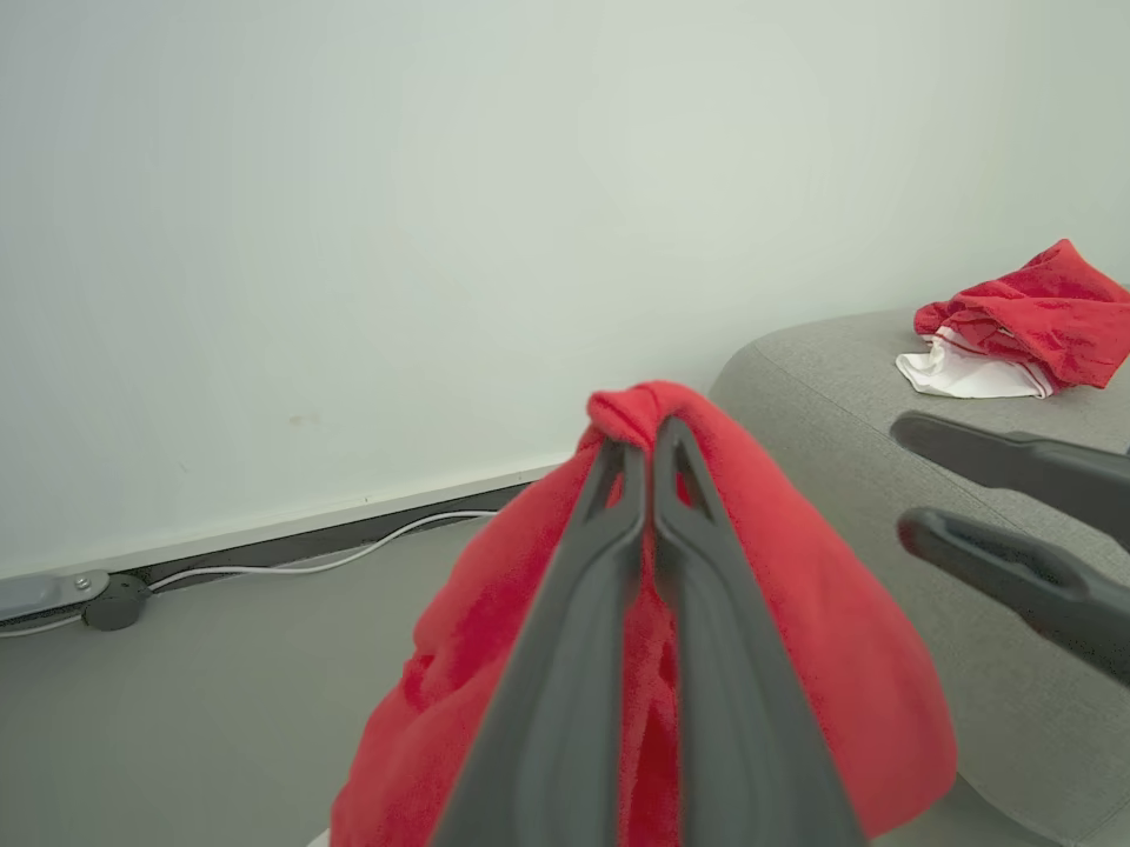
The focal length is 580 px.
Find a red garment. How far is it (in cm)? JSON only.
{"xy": [1055, 315], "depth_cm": 47.0}
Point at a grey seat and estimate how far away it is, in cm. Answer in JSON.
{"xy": [1076, 757], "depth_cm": 35.8}
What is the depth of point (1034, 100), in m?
0.817
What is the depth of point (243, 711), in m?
0.495
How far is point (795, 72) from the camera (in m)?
0.625
